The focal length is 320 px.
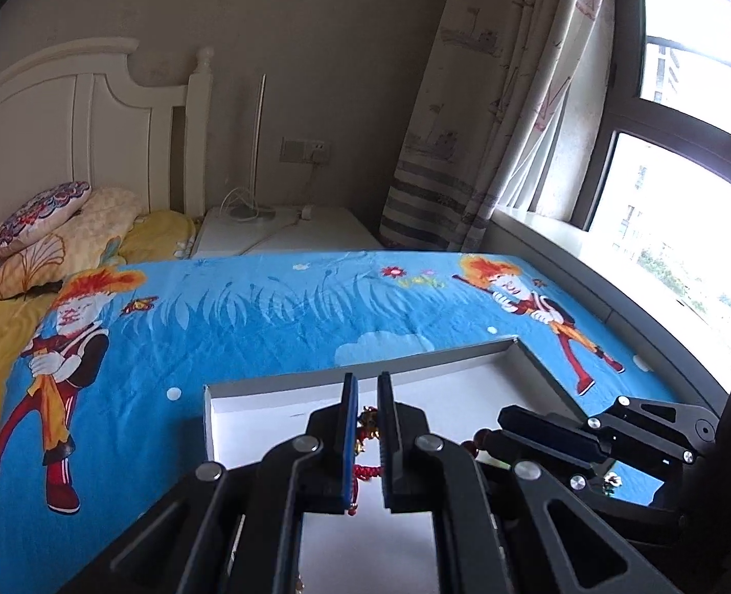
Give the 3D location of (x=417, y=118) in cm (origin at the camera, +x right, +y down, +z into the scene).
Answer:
(15.3, -53.2, 82.6)

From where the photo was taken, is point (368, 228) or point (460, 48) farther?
point (368, 228)

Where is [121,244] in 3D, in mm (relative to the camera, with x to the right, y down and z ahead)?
(-672, -150, 673)

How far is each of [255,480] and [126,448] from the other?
183mm

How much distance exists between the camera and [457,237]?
30.22 inches

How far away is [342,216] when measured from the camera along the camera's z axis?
3.511 feet

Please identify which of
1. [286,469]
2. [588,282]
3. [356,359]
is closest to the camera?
[286,469]

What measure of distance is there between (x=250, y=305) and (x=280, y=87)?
883mm

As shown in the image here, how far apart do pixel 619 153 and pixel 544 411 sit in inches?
38.81

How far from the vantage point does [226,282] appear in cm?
35.0

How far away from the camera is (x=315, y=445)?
0.250 feet

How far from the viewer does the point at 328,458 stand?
0.075 meters

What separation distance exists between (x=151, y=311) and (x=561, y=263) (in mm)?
686

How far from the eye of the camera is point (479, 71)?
0.680 meters

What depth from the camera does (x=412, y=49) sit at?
2.865ft

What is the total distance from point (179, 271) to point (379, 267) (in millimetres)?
273

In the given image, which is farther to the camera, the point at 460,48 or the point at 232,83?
the point at 232,83

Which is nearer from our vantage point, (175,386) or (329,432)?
(329,432)

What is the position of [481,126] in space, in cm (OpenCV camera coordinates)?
(31.2, -46.4, 72.3)

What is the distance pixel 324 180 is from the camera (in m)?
1.083

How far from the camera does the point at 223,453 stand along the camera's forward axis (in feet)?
0.575

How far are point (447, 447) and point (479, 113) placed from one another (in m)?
0.899

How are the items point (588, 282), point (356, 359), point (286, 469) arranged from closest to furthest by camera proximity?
point (286, 469) < point (356, 359) < point (588, 282)
